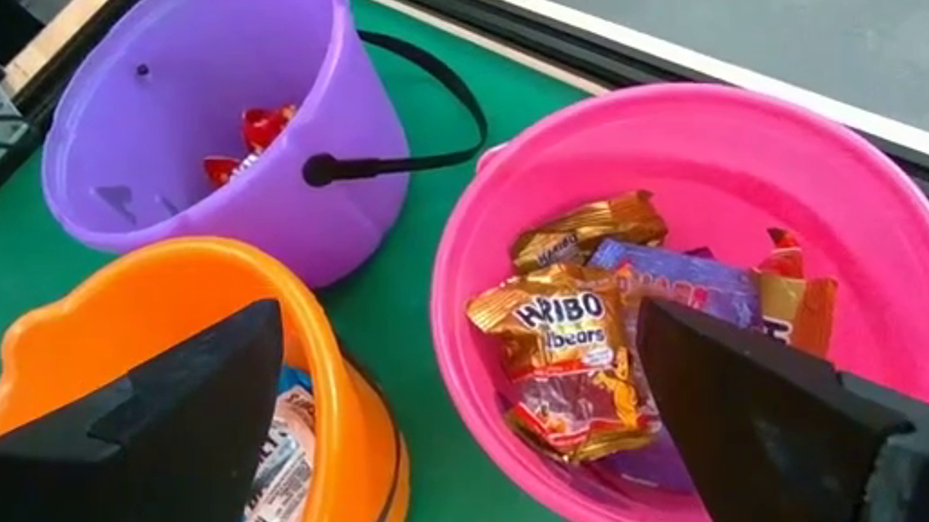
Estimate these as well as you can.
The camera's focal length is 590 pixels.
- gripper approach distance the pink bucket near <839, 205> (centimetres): 8.8
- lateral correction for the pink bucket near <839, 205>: right
